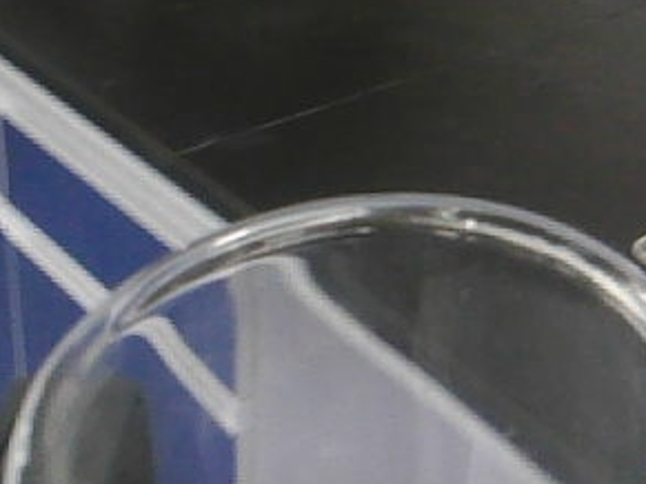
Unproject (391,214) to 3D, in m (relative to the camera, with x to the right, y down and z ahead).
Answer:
(0.008, -0.003, 0.122)

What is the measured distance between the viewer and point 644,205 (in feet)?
2.60

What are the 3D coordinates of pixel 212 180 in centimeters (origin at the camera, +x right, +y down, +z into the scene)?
(-8.1, -4.4, 80.0)

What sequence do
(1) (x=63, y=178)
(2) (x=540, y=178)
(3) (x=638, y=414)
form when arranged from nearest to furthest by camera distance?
1. (3) (x=638, y=414)
2. (2) (x=540, y=178)
3. (1) (x=63, y=178)

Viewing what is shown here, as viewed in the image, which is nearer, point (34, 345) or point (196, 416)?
point (196, 416)

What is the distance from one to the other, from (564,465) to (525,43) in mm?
959

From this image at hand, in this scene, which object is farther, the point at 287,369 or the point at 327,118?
the point at 327,118

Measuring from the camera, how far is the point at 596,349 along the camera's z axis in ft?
0.39

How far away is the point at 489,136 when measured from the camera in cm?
87.2

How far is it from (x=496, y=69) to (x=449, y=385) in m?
0.89

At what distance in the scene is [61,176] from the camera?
1.04 meters

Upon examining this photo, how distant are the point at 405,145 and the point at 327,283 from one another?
2.426 ft

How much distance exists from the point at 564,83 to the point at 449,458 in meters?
0.88

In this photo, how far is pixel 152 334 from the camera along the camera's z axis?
0.12 metres

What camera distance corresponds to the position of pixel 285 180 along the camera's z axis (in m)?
0.80

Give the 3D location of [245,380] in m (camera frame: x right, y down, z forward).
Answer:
(-0.008, 0.015, 0.123)

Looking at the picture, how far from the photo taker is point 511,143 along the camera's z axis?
86.2 cm

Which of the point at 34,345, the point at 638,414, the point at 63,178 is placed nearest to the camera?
the point at 638,414

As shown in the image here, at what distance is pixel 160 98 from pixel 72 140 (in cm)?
13.0

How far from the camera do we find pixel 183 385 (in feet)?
0.39

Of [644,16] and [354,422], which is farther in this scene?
[644,16]

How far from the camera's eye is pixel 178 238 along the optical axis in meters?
0.89

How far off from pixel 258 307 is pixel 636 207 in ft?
2.33
